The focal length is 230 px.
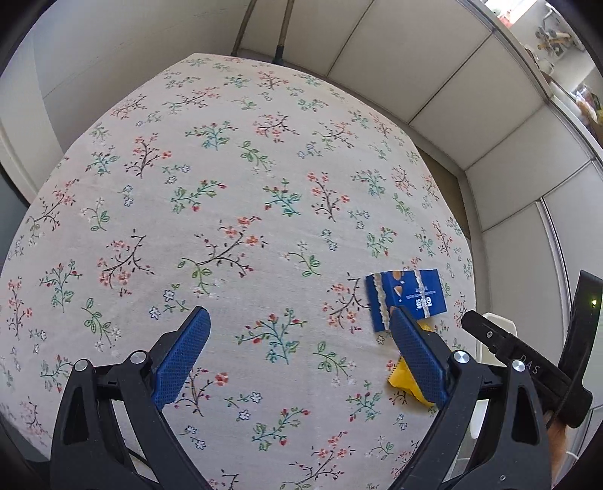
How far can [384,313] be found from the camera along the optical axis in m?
0.206

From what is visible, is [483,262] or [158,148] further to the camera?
[483,262]

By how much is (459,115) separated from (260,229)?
1.018 metres

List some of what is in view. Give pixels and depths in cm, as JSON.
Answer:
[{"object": "blue carton", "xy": [407, 294], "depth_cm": 21.3}, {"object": "yellow wrapper", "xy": [401, 377], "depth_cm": 18.8}]

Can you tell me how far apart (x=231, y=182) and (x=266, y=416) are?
211 millimetres

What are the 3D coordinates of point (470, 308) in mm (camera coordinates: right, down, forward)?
(261, 95, 278)

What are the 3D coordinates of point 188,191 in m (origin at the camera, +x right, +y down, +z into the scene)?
(-0.104, -0.051, 0.193)

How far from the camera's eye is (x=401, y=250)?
0.260 meters

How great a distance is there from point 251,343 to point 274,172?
166 millimetres

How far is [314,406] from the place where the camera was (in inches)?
6.32

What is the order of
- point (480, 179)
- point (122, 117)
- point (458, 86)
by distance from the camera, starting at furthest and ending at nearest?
point (480, 179), point (458, 86), point (122, 117)

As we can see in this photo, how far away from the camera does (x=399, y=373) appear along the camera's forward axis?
0.629 ft

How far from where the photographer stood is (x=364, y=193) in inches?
10.64

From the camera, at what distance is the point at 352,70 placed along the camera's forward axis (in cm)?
69.7

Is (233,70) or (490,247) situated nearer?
(233,70)

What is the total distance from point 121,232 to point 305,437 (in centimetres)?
23.4

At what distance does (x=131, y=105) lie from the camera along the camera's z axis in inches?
7.87

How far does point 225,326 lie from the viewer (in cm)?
16.4
